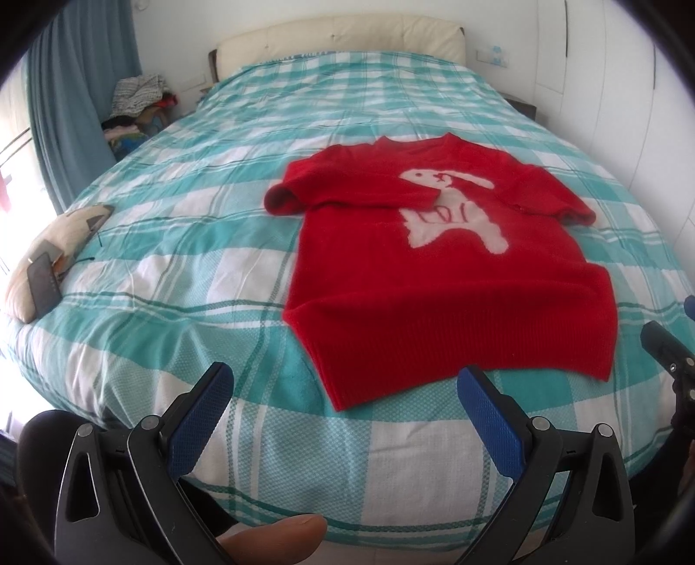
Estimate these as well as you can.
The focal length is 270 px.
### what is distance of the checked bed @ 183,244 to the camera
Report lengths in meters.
The camera is 0.313 m from the checked bed @ 183,244.

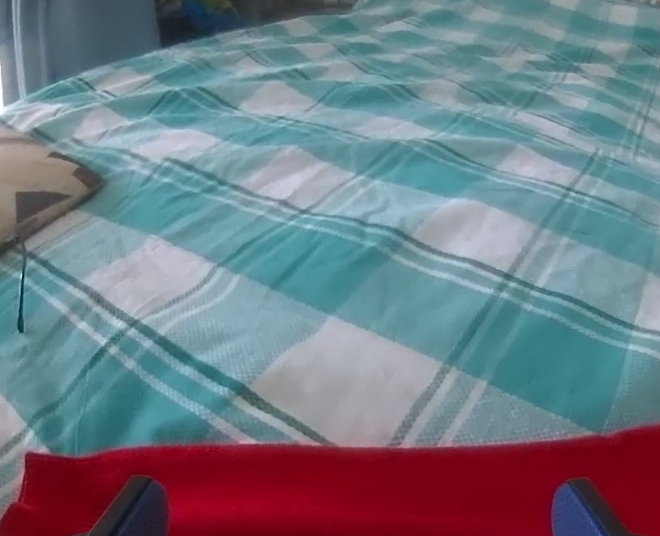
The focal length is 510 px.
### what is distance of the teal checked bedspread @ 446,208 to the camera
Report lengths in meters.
The camera is 0.395 m from the teal checked bedspread @ 446,208.

